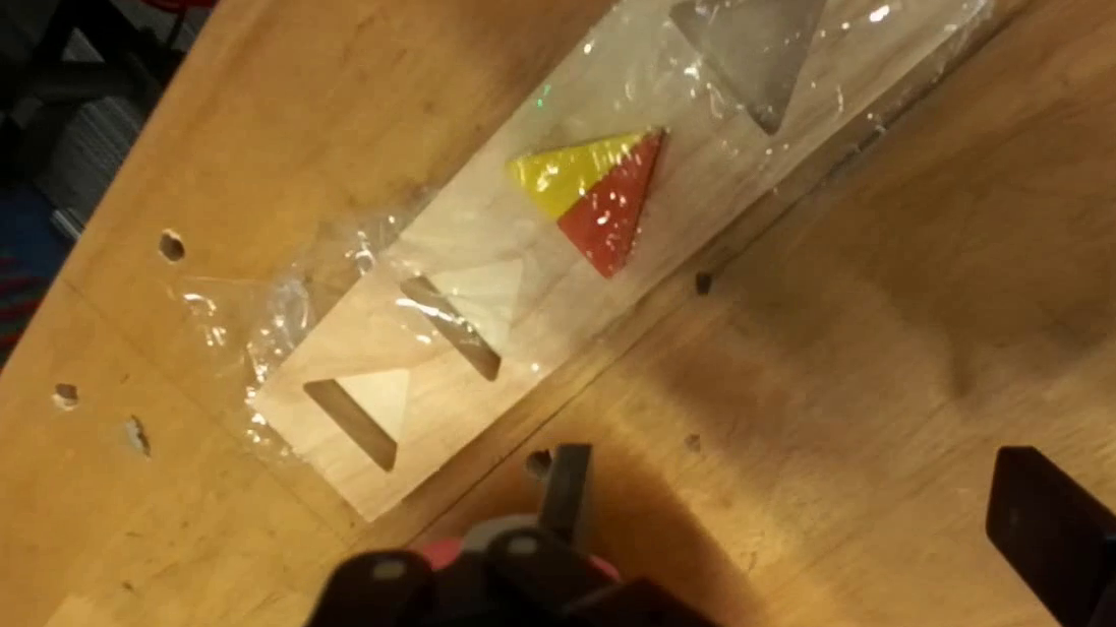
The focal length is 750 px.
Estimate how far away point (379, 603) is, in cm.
10.0
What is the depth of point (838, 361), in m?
0.196
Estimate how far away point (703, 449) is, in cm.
21.5
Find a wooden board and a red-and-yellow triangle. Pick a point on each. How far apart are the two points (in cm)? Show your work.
Wooden board: pixel (631, 82), depth: about 16.8 cm
Red-and-yellow triangle: pixel (585, 181), depth: about 16.4 cm
Gap across the image: about 2.5 cm
Depth gap = 16.8 - 16.4 = 0.4 cm
Straight-line distance = sqrt(gap across the image^2 + depth gap^2) = sqrt(2.5^2 + 0.4^2) = 2.5 cm
